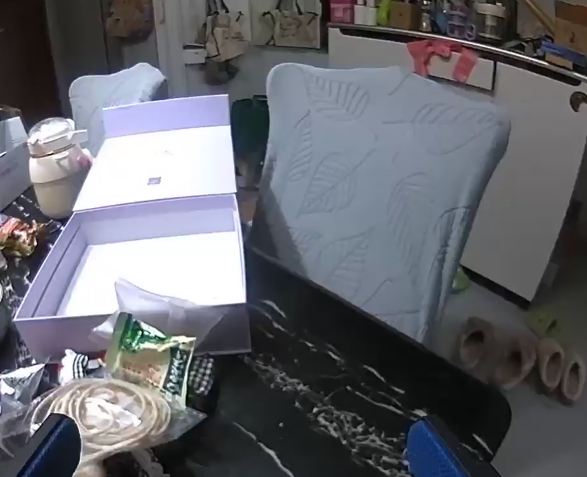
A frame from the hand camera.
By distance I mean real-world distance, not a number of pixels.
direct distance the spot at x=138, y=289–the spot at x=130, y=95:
655 millimeters
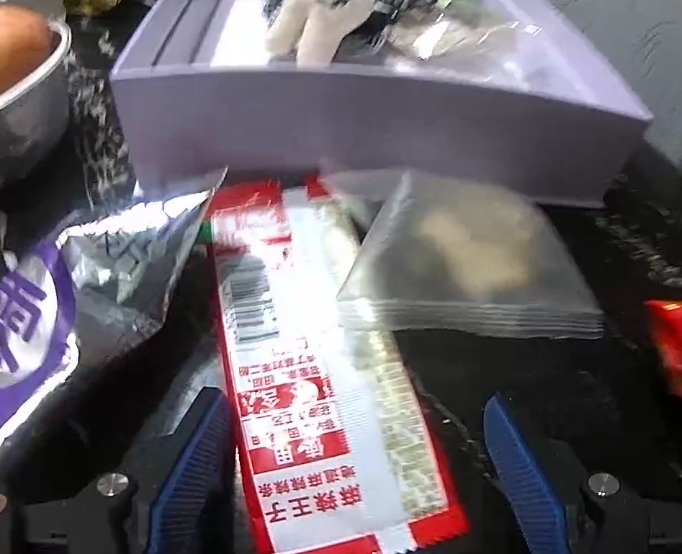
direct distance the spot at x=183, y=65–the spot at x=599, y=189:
226 millimeters
